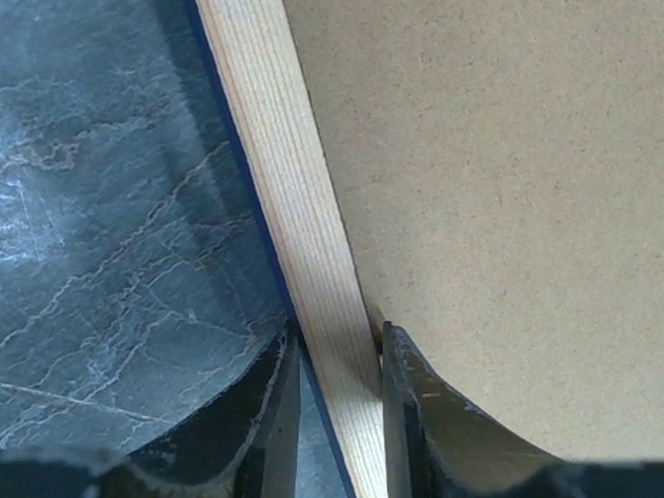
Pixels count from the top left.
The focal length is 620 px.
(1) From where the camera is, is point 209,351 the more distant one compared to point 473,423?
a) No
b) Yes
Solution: b) Yes
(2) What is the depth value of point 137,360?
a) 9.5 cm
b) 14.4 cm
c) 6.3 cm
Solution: b) 14.4 cm
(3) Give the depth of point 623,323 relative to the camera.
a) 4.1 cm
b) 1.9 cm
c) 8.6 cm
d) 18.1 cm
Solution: d) 18.1 cm
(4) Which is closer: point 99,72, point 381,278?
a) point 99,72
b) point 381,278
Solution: a) point 99,72
